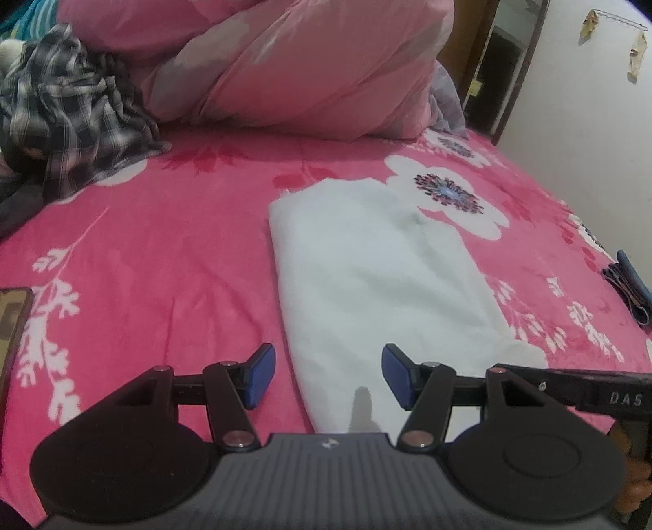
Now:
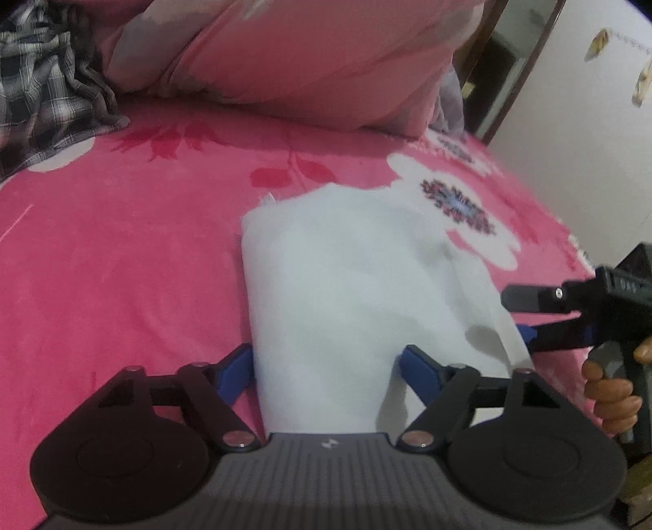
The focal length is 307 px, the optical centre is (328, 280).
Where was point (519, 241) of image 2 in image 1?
[508, 219]
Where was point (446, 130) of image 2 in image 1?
[447, 130]
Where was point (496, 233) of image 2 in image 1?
[484, 213]
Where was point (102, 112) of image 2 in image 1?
[149, 139]
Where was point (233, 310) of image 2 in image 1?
[264, 262]
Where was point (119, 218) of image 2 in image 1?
[181, 213]
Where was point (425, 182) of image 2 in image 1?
[418, 176]
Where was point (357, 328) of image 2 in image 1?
[341, 263]
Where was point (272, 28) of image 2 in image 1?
[276, 65]
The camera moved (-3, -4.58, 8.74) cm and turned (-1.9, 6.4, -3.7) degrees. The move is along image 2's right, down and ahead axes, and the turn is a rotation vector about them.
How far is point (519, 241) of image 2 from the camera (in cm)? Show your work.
In image 1: (508, 219)
Lens distortion: too large to triangulate
Depth by eye ≈ 41.8 cm
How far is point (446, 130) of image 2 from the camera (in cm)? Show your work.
In image 1: (447, 130)
Lens distortion: too large to triangulate
Depth by eye ≈ 76.5 cm
